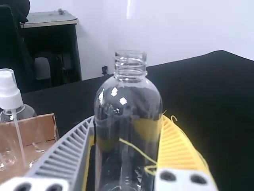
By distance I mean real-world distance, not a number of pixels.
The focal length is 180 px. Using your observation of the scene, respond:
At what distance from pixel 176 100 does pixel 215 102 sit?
0.090 m

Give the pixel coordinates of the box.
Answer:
[38, 129]

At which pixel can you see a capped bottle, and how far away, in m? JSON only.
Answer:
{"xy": [10, 100], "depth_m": 0.195}

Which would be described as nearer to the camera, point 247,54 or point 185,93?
point 185,93

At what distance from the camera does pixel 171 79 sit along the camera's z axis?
21.51 inches

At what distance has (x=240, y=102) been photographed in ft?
1.396

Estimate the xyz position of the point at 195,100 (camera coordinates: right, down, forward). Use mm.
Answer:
(176, 19, 435)

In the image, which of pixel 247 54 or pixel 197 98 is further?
pixel 247 54

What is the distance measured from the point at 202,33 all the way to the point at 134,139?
2.764 ft

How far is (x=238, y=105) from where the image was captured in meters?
0.413

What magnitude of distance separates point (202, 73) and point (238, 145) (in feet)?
1.031

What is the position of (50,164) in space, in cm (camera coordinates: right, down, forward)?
(-3.4, 3.3, 8.5)

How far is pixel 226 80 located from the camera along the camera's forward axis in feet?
1.729

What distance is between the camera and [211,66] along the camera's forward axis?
2.062 ft

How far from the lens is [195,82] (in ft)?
1.716

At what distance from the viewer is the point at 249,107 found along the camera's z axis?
1.326ft

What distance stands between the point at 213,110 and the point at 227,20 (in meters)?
0.516

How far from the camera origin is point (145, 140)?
0.104 metres
